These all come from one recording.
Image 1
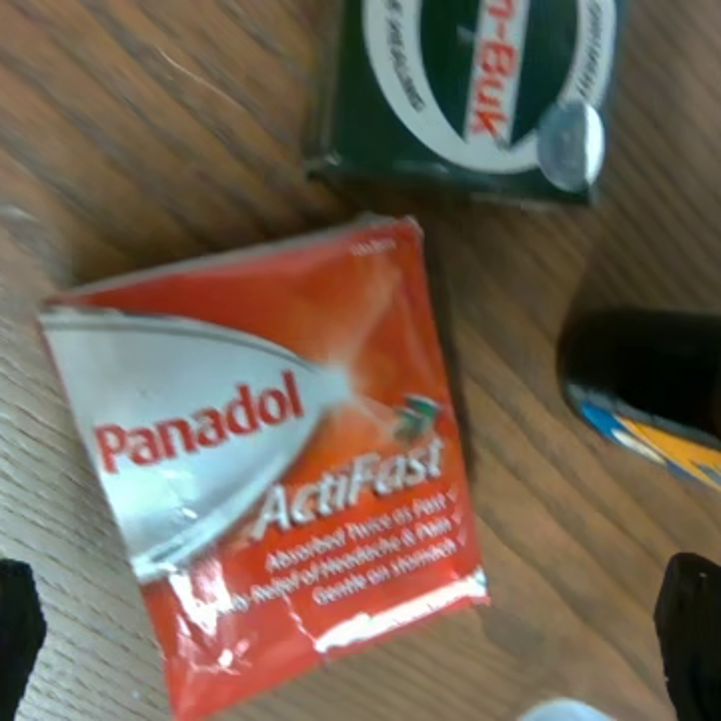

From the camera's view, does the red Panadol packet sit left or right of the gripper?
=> left
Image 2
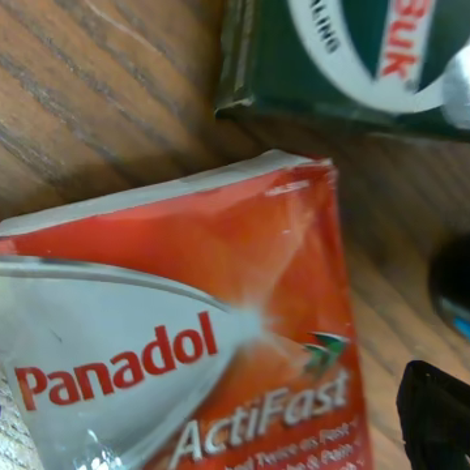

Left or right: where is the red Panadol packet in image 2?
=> left
